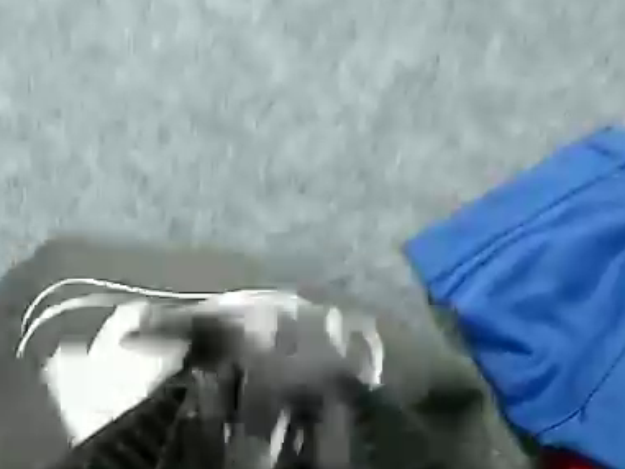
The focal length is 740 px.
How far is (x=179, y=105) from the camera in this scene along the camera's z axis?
29.1 centimetres

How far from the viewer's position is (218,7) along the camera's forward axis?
30.5 cm

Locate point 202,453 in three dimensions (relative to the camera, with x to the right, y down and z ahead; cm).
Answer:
(-1.8, 3.5, 11.8)

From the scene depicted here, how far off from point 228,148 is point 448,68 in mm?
95

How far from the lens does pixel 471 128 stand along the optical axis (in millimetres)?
304

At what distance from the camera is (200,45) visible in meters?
0.30

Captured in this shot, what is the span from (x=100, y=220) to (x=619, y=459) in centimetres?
20.0

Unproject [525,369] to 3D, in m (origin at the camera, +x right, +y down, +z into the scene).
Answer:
(0.073, 0.047, 0.261)

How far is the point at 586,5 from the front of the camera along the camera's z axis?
1.047ft

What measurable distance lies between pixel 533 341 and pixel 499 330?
1.2 centimetres

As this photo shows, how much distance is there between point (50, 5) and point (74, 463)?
0.775ft

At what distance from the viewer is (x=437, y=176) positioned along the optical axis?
299 mm

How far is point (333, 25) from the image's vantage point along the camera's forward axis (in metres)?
0.31

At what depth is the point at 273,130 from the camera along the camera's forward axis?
0.964 feet

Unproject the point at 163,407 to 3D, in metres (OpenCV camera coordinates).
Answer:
(-0.023, 0.027, 0.115)

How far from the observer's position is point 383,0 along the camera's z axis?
316 millimetres

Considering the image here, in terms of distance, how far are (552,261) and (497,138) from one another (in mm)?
62

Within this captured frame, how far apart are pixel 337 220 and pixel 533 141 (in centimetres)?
8.5
